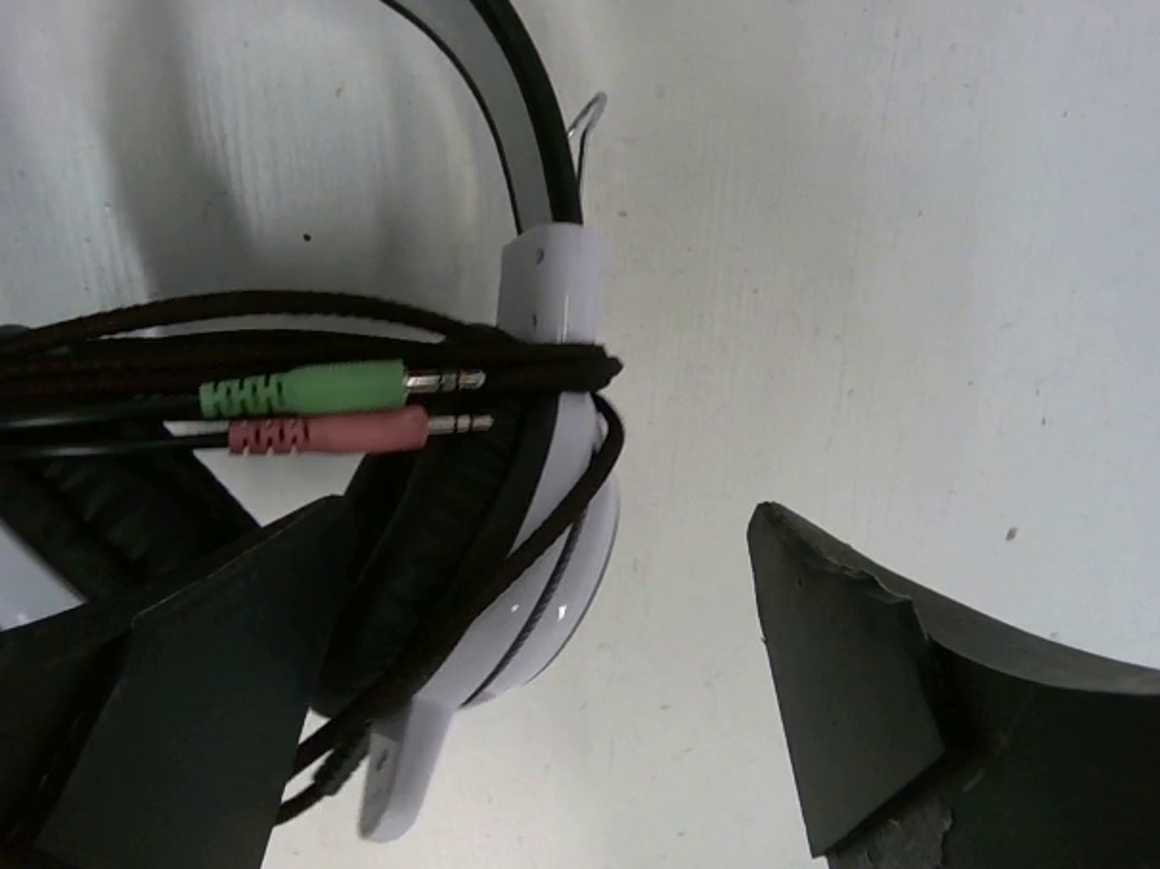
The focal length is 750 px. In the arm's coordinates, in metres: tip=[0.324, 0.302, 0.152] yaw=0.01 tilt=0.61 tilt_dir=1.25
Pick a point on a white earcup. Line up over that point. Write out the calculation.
White earcup: at (552, 580)
Where the gripper would land: (541, 506)
Gap right in the image: about 0.003 m
Gap up in the image: about -0.017 m
Image right, in the arm's axes = (cos(yaw), sin(yaw)) = (cos(0.01), sin(0.01)) = (1.000, 0.010)
Image up, in the arm's axes = (-sin(yaw), cos(yaw)) = (-0.010, 1.000)
Move = gap right * image right + gap up * image up = 0.003 * (1.000, 0.010) + (-0.017) * (-0.010, 1.000) = (0.003, -0.017) m
Goal = tip + move = (0.324, 0.302) + (0.003, -0.017) = (0.327, 0.285) m
Distance to move = sqrt(0.003^2 + (-0.017)^2) = 0.017 m
Lined up already (within 0.02 m)? 0.017 < 0.02, so yes
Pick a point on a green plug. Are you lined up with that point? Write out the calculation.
Green plug: at (322, 389)
Where the gripper would land: (541, 506)
Gap right in the image: about -0.041 m
Gap up in the image: about 0.027 m
Image right, in the arm's axes = (cos(yaw), sin(yaw)) = (cos(0.01), sin(0.01)) = (1.000, 0.010)
Image up, in the arm's axes = (-sin(yaw), cos(yaw)) = (-0.010, 1.000)
Move = gap right * image right + gap up * image up = -0.041 * (1.000, 0.010) + 0.027 * (-0.010, 1.000) = (-0.041, 0.027) m
Goal = tip + move = (0.324, 0.302) + (-0.041, 0.027) = (0.283, 0.329) m
Distance to move = sqrt((-0.041)^2 + 0.027^2) = 0.049 m
Lined up (within 0.02 m)? 0.049 >= 0.02, so no
